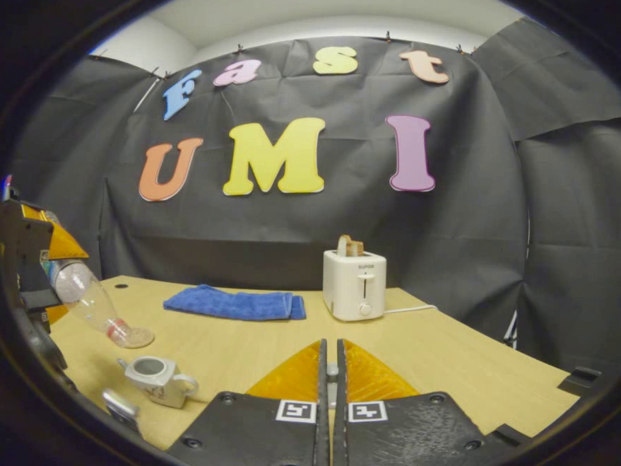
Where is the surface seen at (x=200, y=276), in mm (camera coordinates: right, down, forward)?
(-398, 171, 737)

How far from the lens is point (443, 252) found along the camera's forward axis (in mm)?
642

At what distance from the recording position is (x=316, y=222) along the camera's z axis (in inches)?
28.24

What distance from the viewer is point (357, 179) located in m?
0.70

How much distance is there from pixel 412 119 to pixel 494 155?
0.33 metres

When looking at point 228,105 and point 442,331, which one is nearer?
point 442,331

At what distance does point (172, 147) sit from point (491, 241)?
130.0cm

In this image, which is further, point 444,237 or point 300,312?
point 444,237

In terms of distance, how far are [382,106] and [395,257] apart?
0.63 m

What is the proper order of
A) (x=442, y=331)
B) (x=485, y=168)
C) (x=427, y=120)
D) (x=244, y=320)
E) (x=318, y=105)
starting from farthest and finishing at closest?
(x=318, y=105), (x=427, y=120), (x=485, y=168), (x=244, y=320), (x=442, y=331)

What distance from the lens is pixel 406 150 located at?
0.64m

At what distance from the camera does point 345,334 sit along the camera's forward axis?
1.376 feet

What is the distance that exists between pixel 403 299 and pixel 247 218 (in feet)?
1.90

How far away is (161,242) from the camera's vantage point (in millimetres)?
744

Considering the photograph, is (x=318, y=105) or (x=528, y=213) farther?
(x=318, y=105)

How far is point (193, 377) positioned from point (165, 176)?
2.802 feet

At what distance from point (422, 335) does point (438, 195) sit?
19.59 inches

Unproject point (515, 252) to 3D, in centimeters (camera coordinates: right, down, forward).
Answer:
(66.8, 6.9, 51.6)

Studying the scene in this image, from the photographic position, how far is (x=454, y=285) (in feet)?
2.03

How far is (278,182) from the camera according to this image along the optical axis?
745 mm

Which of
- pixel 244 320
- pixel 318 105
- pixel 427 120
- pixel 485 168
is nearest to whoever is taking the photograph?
pixel 244 320

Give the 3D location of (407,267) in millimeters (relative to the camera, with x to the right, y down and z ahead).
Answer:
(320, 131, 696)

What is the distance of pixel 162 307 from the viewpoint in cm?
48.8
